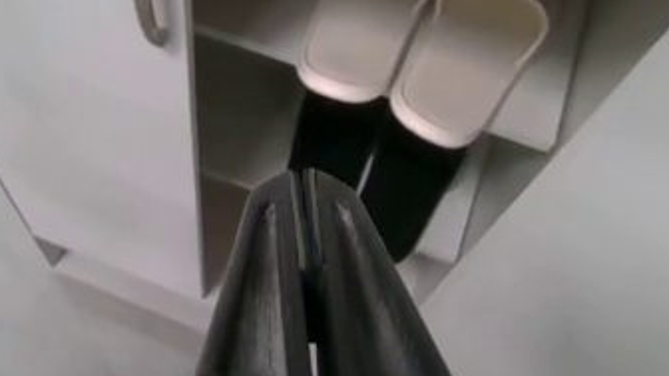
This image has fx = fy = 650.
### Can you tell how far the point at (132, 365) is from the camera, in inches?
It's about 37.5 in away.

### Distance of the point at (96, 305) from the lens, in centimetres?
99.6 cm.

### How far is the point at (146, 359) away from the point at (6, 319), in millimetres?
Close to 243 mm.

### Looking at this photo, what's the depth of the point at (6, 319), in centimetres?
97.7 cm, roughly.

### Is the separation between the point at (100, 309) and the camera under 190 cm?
Yes.

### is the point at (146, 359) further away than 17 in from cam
Yes.

